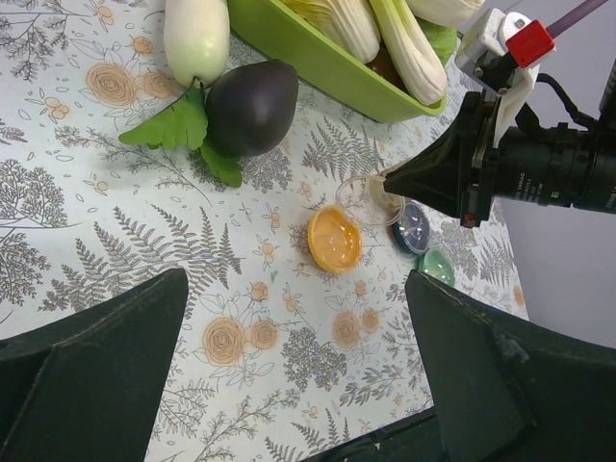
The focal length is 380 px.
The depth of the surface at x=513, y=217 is 77.4 cm.
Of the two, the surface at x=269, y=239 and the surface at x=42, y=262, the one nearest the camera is the surface at x=42, y=262.
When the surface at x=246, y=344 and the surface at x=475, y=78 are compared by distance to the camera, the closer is the surface at x=475, y=78.
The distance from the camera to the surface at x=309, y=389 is 36.3 cm.
